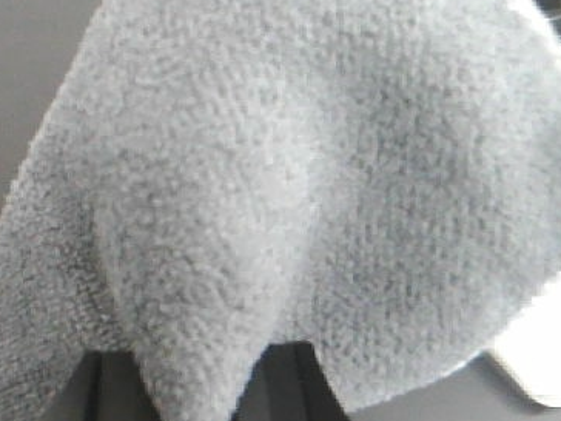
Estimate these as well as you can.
Input: If I'm looking through this camera, how far away is pixel [381, 247]?
A. 27.5 cm
B. 19.3 cm
C. 13.5 cm
Output: C
Input: Give the 3D distance separating pixel [410, 198] and pixel [381, 247].
Output: 1.0 cm
Input: Which would the camera see as farther away: pixel [227, 131] or pixel [316, 309]?
A. pixel [227, 131]
B. pixel [316, 309]
Output: B
Input: What's the camera-distance offset of pixel [515, 60] beyond pixel [162, 370]?
A. 2.9 cm
B. 4.9 cm
C. 1.7 cm
Output: A
Input: How far into the scene is pixel [236, 96], counting from the camera?
A. 11.2 cm
B. 5.4 cm
Output: A
Input: Depth reading at pixel [410, 198]?
A. 28.3 cm
B. 19.3 cm
C. 8.9 cm
D. 13.1 cm
Output: D
Input: I need the actual distance from pixel [162, 370] to pixel [515, 60], not the on-screen one.
A. 7.4 cm
B. 3.5 cm
Output: A
Input: Find the distance between pixel [227, 131] and pixel [316, 309].
A. 8.1 cm
B. 16.1 cm
C. 4.1 cm
Output: C
